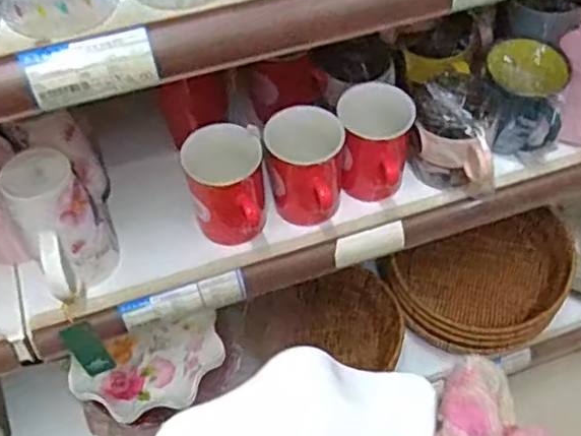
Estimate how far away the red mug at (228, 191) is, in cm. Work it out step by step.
Edges: (223, 122), (224, 245)
Real span ≈ 12.3 cm
Span in pixels = √((224 - 223)² + (245 - 122)²) = 123 px
Focal length ≈ 670 px
Distance from the camera = focal length · real span / span in pixels = 670 · 12.3 / 123 = 67.0 cm
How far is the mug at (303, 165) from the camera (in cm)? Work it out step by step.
Edges: (303, 104), (303, 226)
Real span ≈ 12.3 cm
Span in pixels = 226 - 104 = 122 px
Distance from the camera = focal length · real span / span in pixels = 670 · 12.3 / 122 = 67.5 cm
